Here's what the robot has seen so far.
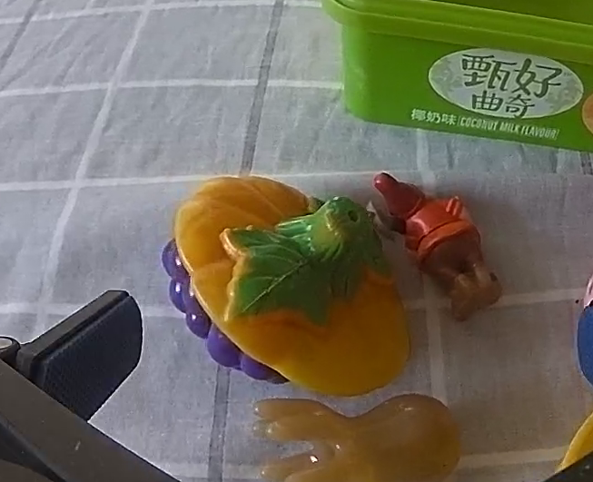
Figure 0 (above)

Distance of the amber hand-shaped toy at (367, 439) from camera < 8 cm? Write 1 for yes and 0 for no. 0
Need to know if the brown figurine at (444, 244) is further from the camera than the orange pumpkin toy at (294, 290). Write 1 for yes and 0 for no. 1
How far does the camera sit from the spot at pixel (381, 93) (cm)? 26.6
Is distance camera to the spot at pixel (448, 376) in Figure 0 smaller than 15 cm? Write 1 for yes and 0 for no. 0
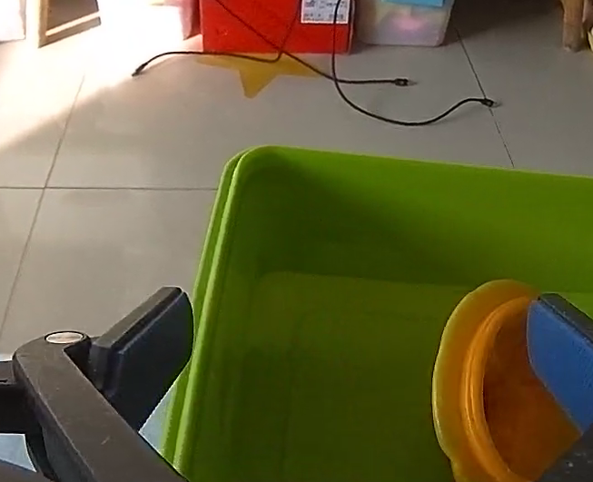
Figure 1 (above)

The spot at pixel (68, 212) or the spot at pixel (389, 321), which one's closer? spot at pixel (389, 321)
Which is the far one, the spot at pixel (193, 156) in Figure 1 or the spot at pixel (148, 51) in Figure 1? spot at pixel (148, 51) in Figure 1
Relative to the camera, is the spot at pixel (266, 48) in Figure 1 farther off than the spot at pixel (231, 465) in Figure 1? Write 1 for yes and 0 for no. 1
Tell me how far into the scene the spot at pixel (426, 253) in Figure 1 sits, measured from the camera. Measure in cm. 27.9
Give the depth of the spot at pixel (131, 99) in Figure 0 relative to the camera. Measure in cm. 30.0
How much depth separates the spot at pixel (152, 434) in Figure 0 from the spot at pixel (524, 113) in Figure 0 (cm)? 4.4
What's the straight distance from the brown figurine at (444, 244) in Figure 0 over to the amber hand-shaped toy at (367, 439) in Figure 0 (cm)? 7.7
